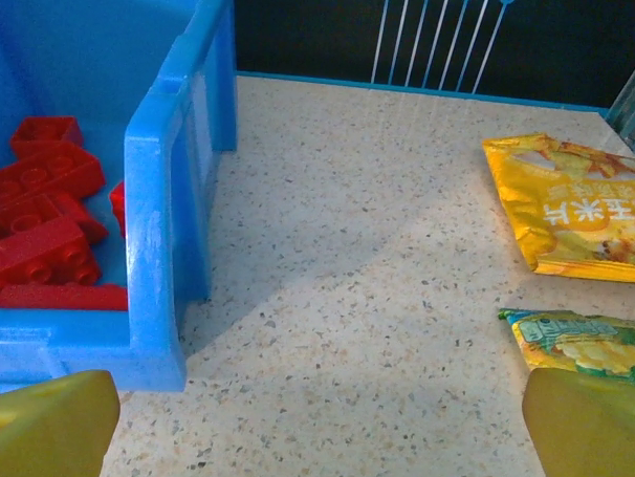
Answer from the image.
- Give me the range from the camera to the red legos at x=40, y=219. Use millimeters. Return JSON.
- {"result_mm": 208}
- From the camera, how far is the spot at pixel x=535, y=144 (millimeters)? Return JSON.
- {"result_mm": 307}
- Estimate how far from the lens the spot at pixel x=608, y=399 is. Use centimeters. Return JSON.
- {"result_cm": 7.3}
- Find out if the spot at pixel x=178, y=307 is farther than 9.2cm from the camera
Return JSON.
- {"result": true}
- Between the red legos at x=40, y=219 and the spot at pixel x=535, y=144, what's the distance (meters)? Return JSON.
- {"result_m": 0.328}
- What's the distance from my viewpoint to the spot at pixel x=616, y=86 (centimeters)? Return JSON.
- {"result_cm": 43.4}
